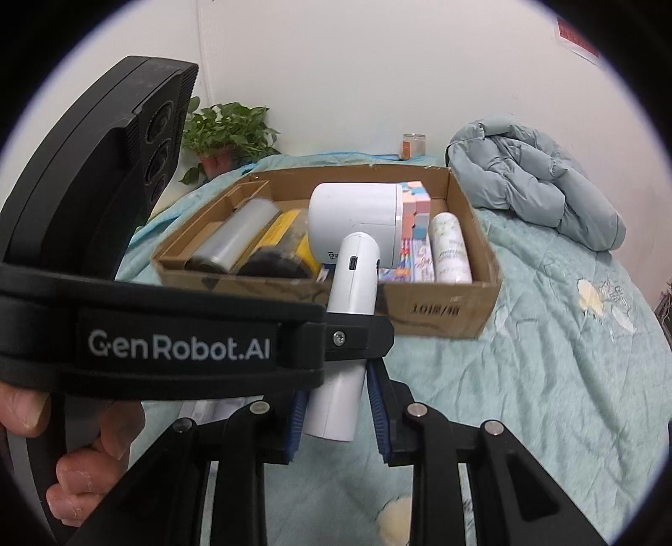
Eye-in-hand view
Q1. How far is the silver cylinder at pixel (235, 240) from the potted plant at pixel (227, 135)? Roughly is fine. Tell me briefly.
A1. Somewhere around 704 mm.

Q2. Work out how far the yellow-labelled jar at pixel (286, 240) is from the grey-blue puffer jacket at pixel (534, 185). Roughly is fine. Tell me briefly.
A2. Straight line: 492 mm.

Q3. From the box at pixel (441, 311), how far is the white spray can at pixel (452, 248)? Roughly is fine. Tell me briefly.
A3. It's about 97 mm.

Q4. Identify whichever of the small jar at pixel (414, 145) and the yellow-labelled jar at pixel (286, 240) lies farther from the camera. Tell me briefly.
A4. The small jar is farther.

Q5. Next: the potted plant at pixel (227, 135) or the box at pixel (441, 311), which is closer to the camera? Tell me briefly.
A5. The box is closest.

